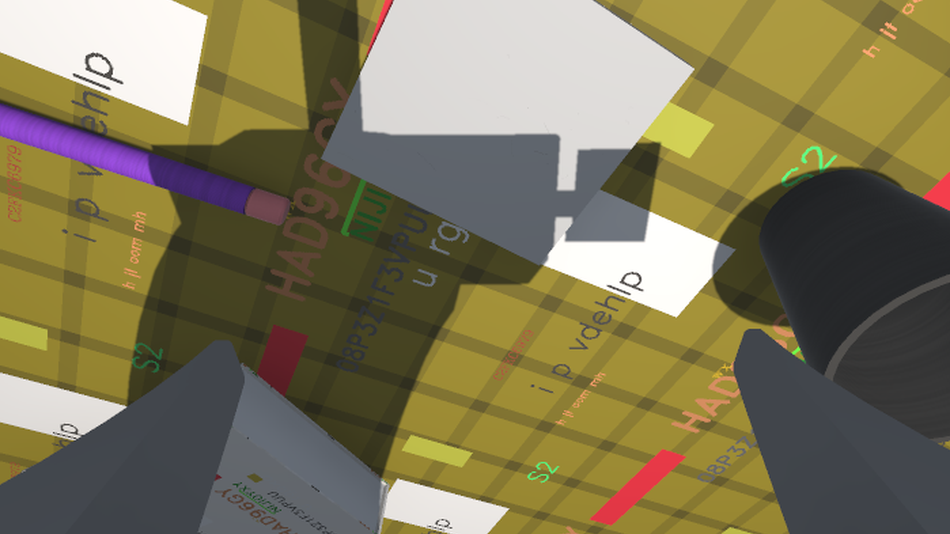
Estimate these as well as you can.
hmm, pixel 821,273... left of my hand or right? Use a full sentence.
The side of the gripper that pixel 821,273 is on is the right.
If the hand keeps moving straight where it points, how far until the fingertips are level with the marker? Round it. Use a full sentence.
The axial distance from the jaws to the marker is 10 cm.
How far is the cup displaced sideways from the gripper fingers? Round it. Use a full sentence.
The horizontal offset in the image from the tool tip to the cup is 16 cm to the right.
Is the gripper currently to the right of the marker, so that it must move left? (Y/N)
Y.
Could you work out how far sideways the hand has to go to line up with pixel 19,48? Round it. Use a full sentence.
Relative to the jaws, the side-to-side position of pixel 19,48 is 16 cm to the left.
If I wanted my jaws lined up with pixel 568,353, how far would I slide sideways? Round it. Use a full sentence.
Centering the tool tip on pixel 568,353 calls for a sideways translation of 4 cm to the right.
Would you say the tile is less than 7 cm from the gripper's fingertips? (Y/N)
N.
